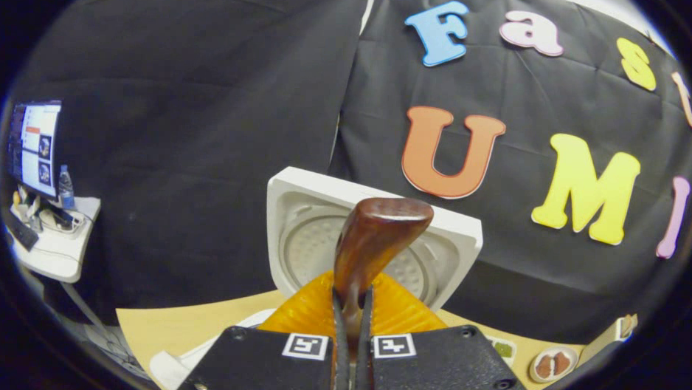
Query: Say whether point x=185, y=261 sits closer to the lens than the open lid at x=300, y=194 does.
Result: no
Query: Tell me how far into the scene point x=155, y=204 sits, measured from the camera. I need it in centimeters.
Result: That's 79.3 cm.
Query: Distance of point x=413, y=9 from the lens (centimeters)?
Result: 65.0 cm or so.
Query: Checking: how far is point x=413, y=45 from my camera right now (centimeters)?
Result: I'd say 68.5 cm.
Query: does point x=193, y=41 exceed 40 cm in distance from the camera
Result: yes
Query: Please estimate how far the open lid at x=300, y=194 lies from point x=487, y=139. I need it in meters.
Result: That's roughly 0.632 m.
